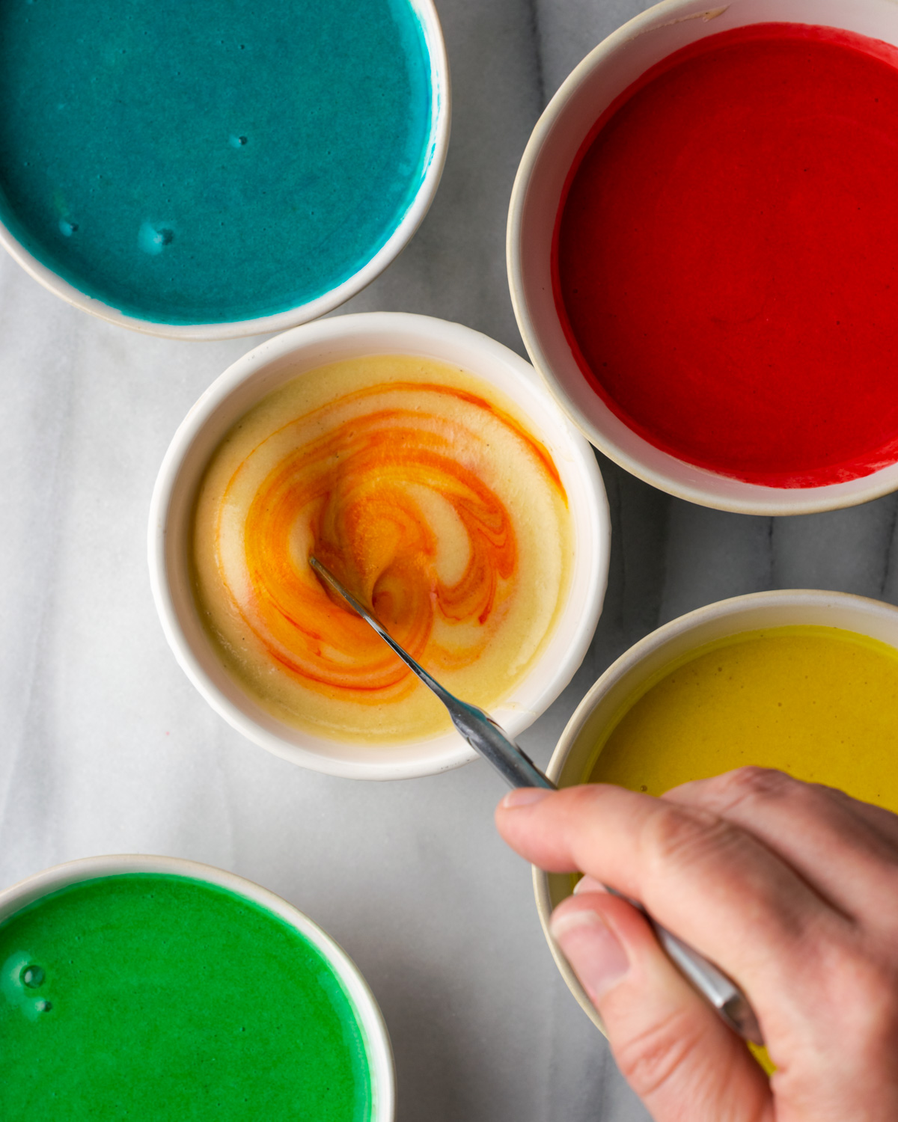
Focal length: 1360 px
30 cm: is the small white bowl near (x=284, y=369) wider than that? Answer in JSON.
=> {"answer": false}
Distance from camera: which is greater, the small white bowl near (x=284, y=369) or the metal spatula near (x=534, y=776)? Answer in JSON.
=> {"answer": "small white bowl"}
